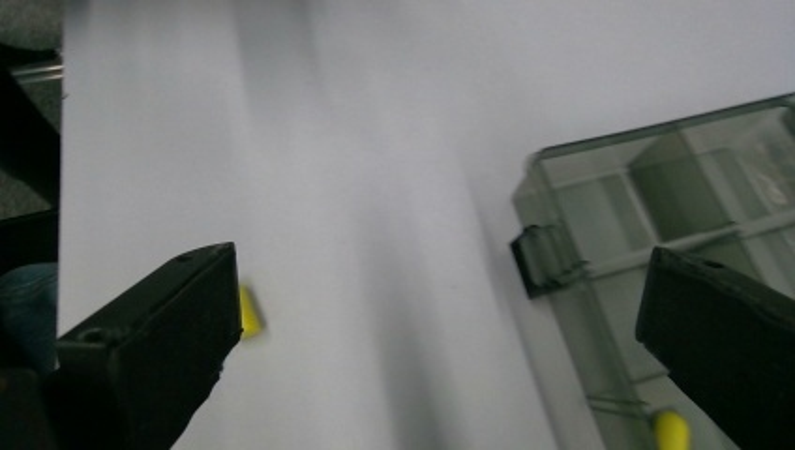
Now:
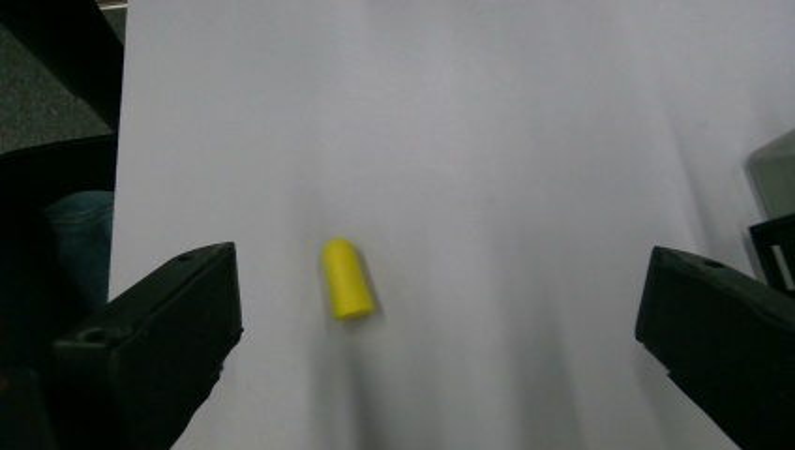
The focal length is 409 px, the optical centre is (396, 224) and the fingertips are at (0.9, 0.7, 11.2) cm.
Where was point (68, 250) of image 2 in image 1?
[13, 320]
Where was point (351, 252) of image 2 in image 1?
[243, 290]
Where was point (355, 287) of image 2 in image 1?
[246, 314]
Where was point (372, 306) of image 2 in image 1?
[259, 327]
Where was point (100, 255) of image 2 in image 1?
[45, 320]
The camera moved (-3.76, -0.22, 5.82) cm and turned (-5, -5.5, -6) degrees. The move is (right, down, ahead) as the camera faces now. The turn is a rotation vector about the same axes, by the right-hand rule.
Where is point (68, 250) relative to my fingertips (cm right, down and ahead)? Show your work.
In image 1: (13, 320)
Lens distortion: small, but the point shifts too little to triangulate reliably
Depth ≈ 24.7 cm
Right of the camera ≈ -20.1 cm
Down from the camera ≈ 1.6 cm
From the fingertips = (right, down, depth) − fingertips = (-20.1, 1.6, 24.7) − (0.9, 0.7, 11.2) = (-21.0, 0.9, 13.5) cm
Would closing now pinch that exact spot? no
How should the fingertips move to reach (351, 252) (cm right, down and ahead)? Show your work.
In image 1: (243, 290)
Lens distortion: small
With the camera's turn undone = (243, 290) rotated by (5, 5.5, 6) degrees = (283, 239)
Disparity in x = 283 − 351 = -68 px
Pixels from centre = 283 − 396 = -113 px
Depth = (focal length × move right − pixels from centre × move ahead) / disparity = (409 × (-3.76) − (-113) × 5.82) / (-68) = (-1537.84 − (-657.66)) / (-68) = -880.18 / (-68) = 12.9 cm
Right of the camera = (x − centre x) × depth / focal length = (351 − 396) × 12.9 / 409 = -1.4 cm
Down from the camera = (y − centre y) × depth / focal length = (252 − 224) × 12.9 / 409 = 0.9 cm
From the fingertips = (right, down, depth) − fingertips = (-1.4, 0.9, 12.9) − (0.9, 0.7, 11.2) = (-2.3, 0.2, 1.7) cm
Would closing now pinch that exact spot? no
